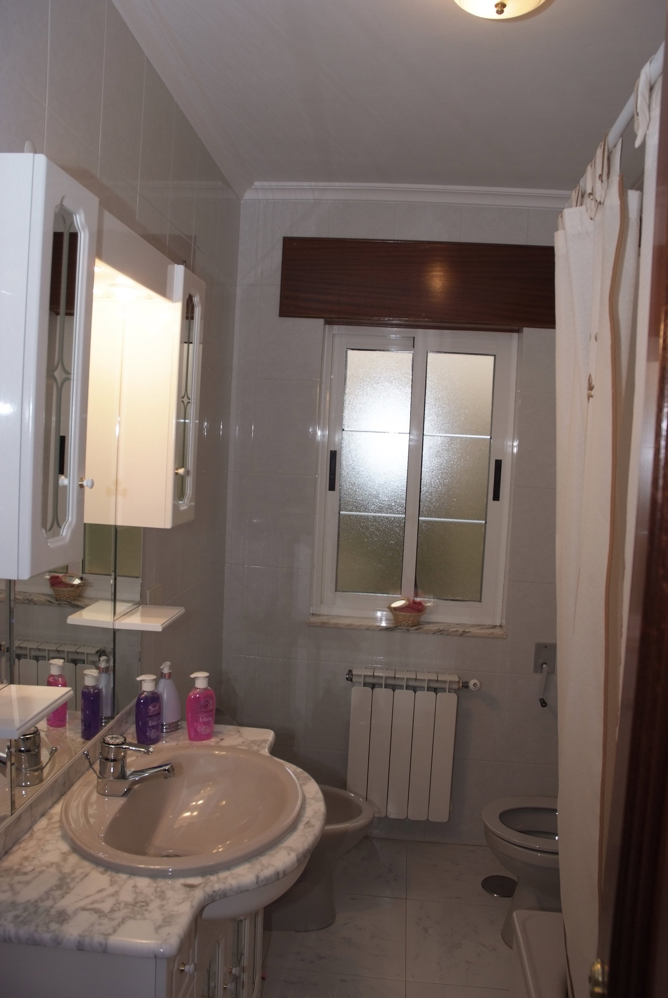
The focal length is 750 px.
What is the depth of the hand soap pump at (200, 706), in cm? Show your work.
Opposite edges: (200, 671), (200, 741)
Real size ~ 16.9 cm
Apparent size = 741 - 671 = 70 px
Distance = focal length * real size / apparent size = 750 * 16.9 / 70 = 181.1 cm
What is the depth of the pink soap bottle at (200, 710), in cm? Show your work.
Opposite edges: (200, 671), (200, 741)
Real size ~ 16.9 cm
Apparent size = 741 - 671 = 70 px
Distance = focal length * real size / apparent size = 750 * 16.9 / 70 = 181.1 cm
